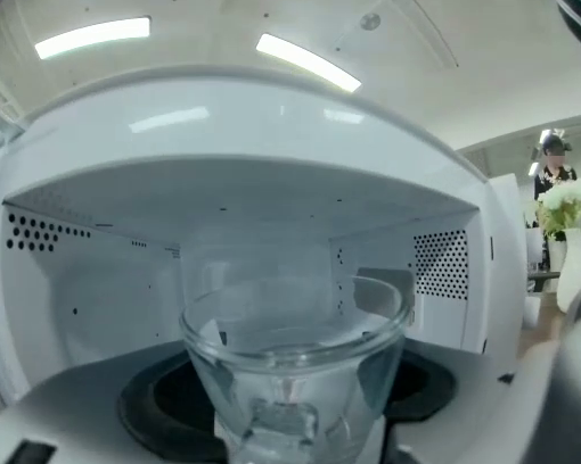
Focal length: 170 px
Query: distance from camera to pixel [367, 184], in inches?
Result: 3.1 in.
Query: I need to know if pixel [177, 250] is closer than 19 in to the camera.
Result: Yes.
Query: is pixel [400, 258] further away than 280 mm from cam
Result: No.
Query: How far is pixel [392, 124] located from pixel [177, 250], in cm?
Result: 30.1 cm.
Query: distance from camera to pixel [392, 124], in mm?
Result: 66 mm.
